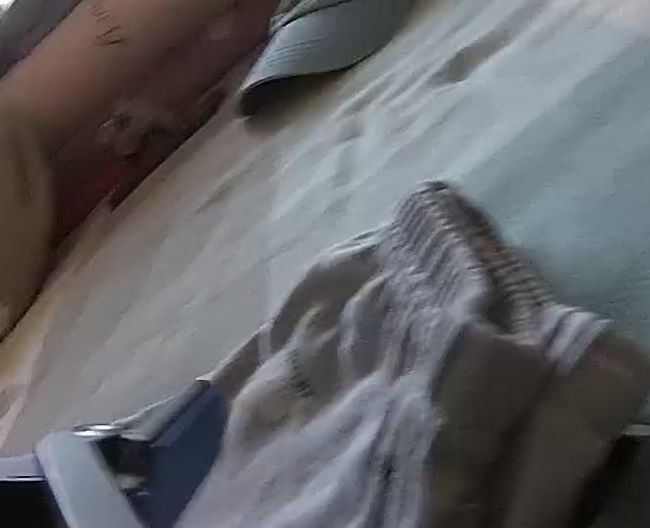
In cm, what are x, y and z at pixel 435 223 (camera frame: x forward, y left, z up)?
(15.3, -2.3, 0.9)

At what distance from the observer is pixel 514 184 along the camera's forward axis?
0.22 m

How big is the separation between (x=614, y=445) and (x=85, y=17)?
84.2cm

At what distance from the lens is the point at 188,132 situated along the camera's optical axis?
2.239 ft

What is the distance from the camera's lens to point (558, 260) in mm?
180

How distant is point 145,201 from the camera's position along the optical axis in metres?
0.62

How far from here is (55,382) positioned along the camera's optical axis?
0.44m

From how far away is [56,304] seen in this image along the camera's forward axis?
0.59 meters

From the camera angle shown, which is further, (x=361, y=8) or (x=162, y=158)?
(x=162, y=158)

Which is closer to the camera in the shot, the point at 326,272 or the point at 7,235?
the point at 326,272

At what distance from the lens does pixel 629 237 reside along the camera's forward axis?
165 mm

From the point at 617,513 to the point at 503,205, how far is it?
0.15 metres

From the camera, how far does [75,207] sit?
2.718 ft

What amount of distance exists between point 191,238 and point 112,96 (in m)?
0.44

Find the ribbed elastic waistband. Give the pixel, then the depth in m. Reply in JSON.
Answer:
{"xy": [479, 263], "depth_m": 0.135}

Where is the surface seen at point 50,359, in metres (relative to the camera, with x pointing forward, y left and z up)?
(0.483, 0.192, -0.068)

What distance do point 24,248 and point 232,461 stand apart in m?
0.57

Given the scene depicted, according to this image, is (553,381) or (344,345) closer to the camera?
(553,381)
